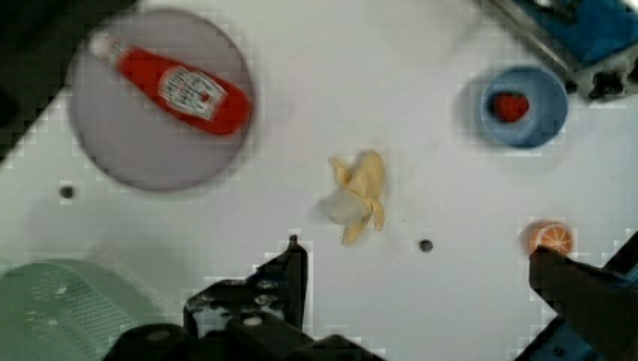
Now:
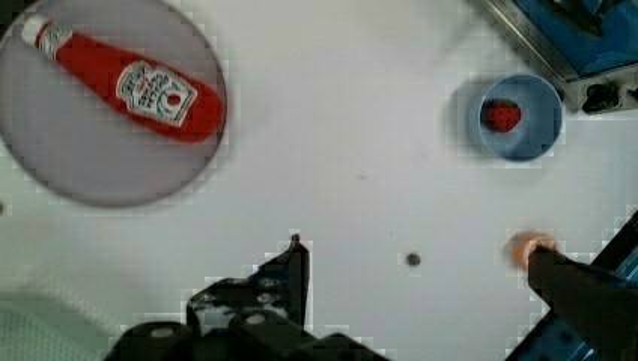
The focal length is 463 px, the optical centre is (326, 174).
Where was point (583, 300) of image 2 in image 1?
on the gripper
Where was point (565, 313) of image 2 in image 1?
on the gripper
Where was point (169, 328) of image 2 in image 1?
on the gripper
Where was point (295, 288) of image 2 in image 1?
on the gripper
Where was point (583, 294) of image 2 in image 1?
on the gripper
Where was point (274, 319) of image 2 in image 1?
on the gripper
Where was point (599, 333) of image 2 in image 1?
on the gripper
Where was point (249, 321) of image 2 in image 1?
on the gripper
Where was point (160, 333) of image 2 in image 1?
on the gripper
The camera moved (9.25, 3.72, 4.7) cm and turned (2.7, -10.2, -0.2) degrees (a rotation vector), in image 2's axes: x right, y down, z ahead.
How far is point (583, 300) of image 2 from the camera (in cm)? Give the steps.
In image 1: it moves with the camera, so can't triangulate
Depth ≈ 14.0 cm
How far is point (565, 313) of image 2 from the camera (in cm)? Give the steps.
In image 1: it moves with the camera, so can't triangulate
Depth ≈ 14.8 cm
